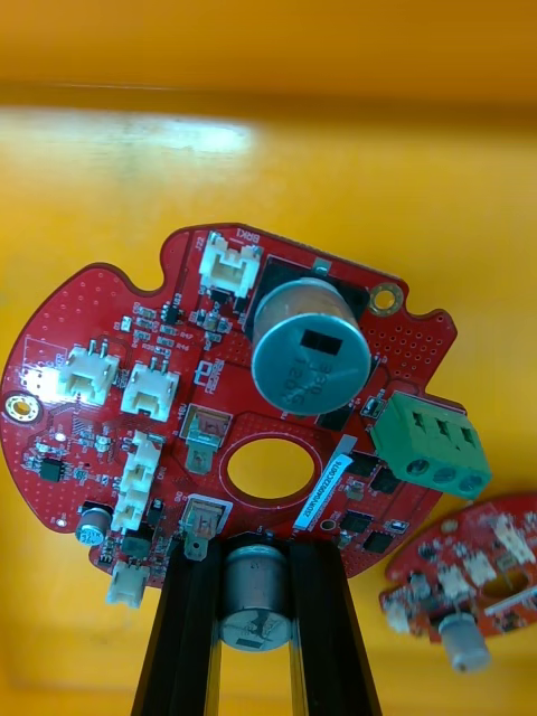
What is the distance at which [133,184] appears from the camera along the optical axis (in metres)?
0.131

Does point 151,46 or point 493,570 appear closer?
point 151,46

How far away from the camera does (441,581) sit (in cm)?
16.5

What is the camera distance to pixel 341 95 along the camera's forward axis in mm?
121

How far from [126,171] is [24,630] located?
8.50 inches

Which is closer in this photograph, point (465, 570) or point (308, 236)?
point (308, 236)

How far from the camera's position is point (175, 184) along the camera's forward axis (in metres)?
0.131

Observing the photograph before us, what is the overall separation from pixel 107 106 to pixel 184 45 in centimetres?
2.8

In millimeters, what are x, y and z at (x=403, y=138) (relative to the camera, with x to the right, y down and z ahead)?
(41, -59, 124)

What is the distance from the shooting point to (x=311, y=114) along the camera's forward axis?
123 mm

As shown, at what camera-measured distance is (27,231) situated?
0.138 metres

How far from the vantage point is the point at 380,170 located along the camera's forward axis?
12.7 centimetres

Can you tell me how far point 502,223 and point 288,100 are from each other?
7.3 cm

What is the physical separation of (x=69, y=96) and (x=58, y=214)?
0.109ft

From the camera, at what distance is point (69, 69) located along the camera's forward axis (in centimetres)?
11.9

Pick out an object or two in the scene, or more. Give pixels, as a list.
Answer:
- round red circuit board (168, 368)

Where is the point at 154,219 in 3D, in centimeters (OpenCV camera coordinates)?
(-3.2, -3.9, 13.5)

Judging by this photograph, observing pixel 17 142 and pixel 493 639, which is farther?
pixel 493 639
